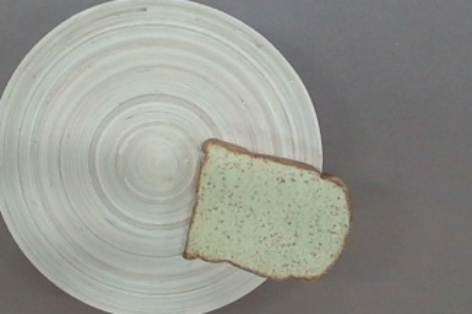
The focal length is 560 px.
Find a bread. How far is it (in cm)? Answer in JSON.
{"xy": [270, 229], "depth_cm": 51.2}
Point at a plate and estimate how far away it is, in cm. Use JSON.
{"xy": [104, 152], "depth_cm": 53.6}
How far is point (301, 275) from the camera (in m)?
0.511
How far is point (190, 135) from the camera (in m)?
0.531
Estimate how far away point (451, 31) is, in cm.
51.0
